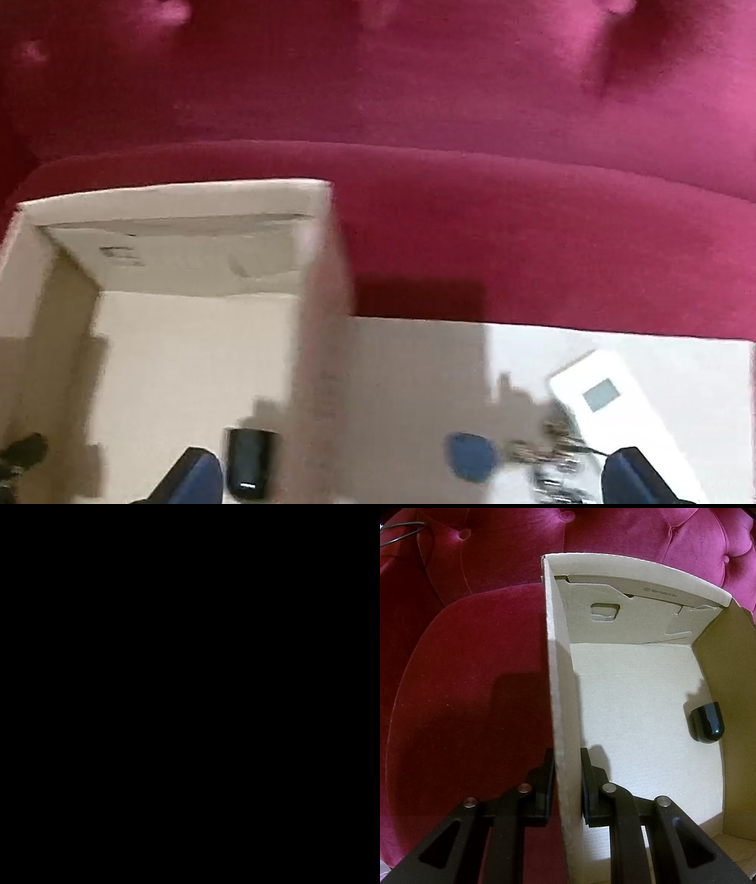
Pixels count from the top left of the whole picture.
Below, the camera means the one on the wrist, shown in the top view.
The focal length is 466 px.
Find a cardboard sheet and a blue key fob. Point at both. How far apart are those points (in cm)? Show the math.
Cardboard sheet: at (728, 448), depth ≈ 26.6 cm
Blue key fob: at (470, 455), depth ≈ 27.4 cm
Offset in the image plane ≈ 18.9 cm
Depth offset = 27.4 - 26.6 = 0.8 cm
Distance = √(offset in the image plane² + depth offset²) = √(18.9² + 0.8²) = 18.9 cm
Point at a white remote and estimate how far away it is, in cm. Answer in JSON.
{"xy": [613, 406], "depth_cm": 26.9}
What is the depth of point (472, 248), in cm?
33.7
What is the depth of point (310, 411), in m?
0.200
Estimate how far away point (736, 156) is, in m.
0.343
